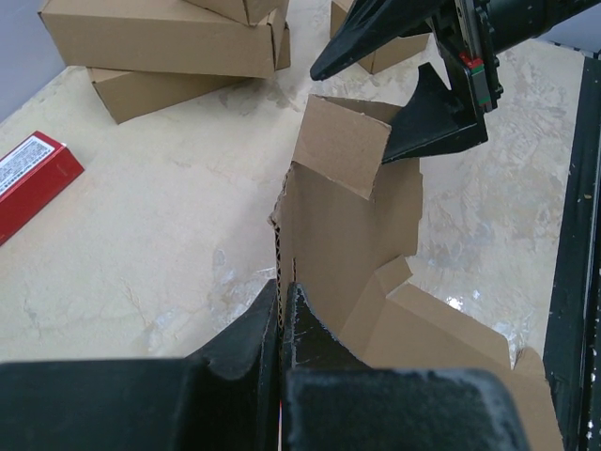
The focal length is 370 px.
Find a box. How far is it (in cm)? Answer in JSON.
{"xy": [174, 37], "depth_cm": 40.3}
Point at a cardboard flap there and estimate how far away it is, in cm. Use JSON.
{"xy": [341, 145], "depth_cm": 13.8}
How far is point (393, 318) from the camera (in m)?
0.355
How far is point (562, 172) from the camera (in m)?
0.446
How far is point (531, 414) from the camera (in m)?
0.309
